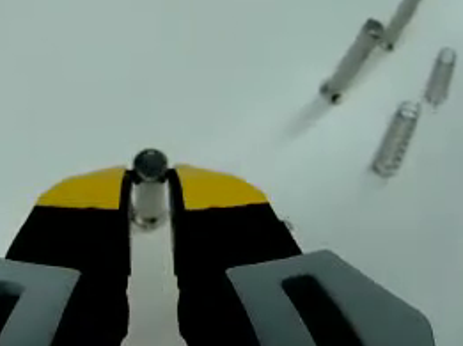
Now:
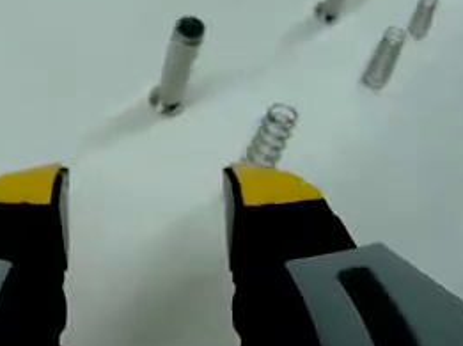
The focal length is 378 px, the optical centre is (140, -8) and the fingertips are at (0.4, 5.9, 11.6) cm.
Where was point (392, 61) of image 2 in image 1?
[406, 140]
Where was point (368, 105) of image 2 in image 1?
[377, 195]
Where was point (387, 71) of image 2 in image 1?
[400, 154]
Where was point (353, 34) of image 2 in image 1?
[362, 111]
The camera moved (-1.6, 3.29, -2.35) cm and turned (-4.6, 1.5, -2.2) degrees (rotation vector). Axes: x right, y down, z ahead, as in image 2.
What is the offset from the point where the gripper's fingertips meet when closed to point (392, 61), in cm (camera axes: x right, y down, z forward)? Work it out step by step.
Match in image 1: (406, 140)
Lens distortion: too large to triangulate
Estimated depth ≈ 19.7 cm
Right of the camera ≈ 16.0 cm
Down from the camera ≈ 4.3 cm
From the fingertips = (right, down, depth) − fingertips = (16.0, 4.3, 19.7) − (0.4, 5.9, 11.6) = (15.6, -1.6, 8.1) cm
Is that point where the fingertips would close? no
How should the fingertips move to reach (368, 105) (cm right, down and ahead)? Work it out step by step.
Match in image 1: (377, 195)
Lens distortion: too large to triangulate
Estimated depth ≈ 18.2 cm
Right of the camera ≈ 13.2 cm
Down from the camera ≈ 6.5 cm
From the fingertips = (right, down, depth) − fingertips = (13.2, 6.5, 18.2) − (0.4, 5.9, 11.6) = (12.8, 0.6, 6.6) cm
Is that point where the fingertips would close? no
